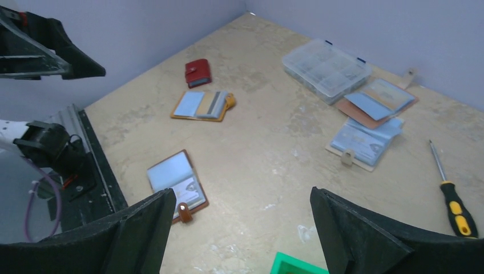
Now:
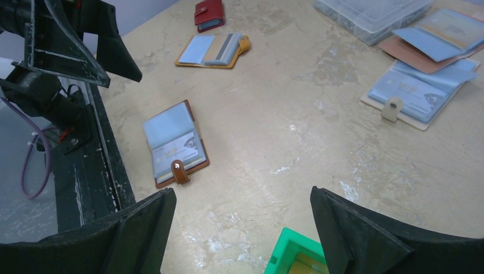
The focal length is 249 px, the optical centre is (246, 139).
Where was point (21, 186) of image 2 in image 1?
[26, 234]
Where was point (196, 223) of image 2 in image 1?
[201, 256]
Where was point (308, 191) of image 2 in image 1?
[291, 222]
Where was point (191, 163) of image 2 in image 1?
[193, 204]
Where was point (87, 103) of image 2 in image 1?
[87, 151]
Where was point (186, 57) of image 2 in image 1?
[181, 111]
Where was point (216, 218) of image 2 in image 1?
[218, 250]
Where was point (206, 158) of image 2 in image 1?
[205, 200]
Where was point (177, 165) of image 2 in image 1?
[182, 207]
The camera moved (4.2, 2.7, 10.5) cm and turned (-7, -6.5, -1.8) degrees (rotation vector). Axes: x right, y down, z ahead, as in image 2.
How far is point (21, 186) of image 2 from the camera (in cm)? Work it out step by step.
Match in image 1: (26, 234)
Lens distortion: small
Corrected for the turn = (26, 234) rotated by (7, 6.5, 1.8) degrees = (76, 189)
Shift in x = 76 − 21 = 55 px
Pixels from centre = 76 − 246 = -170 px
Depth = (focal length × move right − pixels from centre × move ahead) ÷ shift = (249 × 4.2 − (-170) × 10.5) ÷ 55 = (1045.8 − (-1785)) ÷ 55 = 2830.8 ÷ 55 = 51.5 cm
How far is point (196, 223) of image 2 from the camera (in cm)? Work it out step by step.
Match in image 1: (201, 256)
Lens distortion: small
Corrected for the turn = (201, 256) rotated by (7, 6.5, 1.8) degrees = (228, 218)
Shift in x = 228 − 196 = 32 px
Pixels from centre = 228 − 246 = -18 px
Depth = (focal length × move right − pixels from centre × move ahead) ÷ shift = (249 × 4.2 − (-18) × 10.5) ÷ 32 = (1045.8 − (-189)) ÷ 32 = 1234.8 ÷ 32 = 38.6 cm
